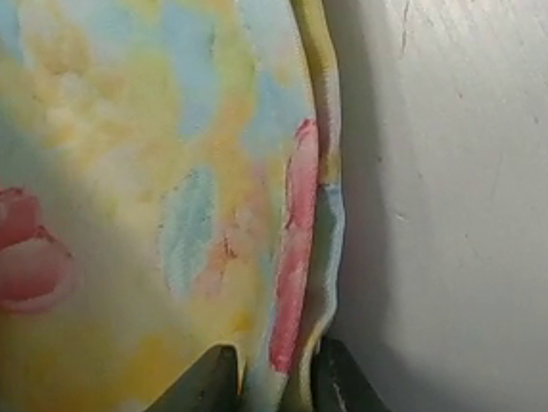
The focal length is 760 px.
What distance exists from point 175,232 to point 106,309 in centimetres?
2.5

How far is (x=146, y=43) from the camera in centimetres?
14.1

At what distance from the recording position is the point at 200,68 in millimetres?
136

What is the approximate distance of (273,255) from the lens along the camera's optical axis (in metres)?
0.131

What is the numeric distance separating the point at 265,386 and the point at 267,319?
0.012 m

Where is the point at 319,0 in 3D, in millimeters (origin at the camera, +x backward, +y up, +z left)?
(-125, 33, -7)

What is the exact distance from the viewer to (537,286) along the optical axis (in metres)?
0.117

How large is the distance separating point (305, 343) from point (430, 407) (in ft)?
0.090

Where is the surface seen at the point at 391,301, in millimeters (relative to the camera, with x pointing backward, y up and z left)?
(-135, -17, -21)

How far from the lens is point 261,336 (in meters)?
0.132

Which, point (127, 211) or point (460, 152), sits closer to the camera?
point (460, 152)

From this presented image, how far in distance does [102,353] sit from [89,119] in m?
0.047

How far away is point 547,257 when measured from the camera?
11.6cm

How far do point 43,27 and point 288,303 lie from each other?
75 mm

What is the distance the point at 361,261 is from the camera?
13.8 cm

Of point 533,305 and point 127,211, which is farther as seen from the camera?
point 127,211

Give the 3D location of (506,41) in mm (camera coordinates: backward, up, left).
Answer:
(-114, 25, -35)

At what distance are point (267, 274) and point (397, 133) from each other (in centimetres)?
3.3

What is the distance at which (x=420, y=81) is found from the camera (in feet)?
0.407

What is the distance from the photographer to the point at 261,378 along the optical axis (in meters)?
0.130
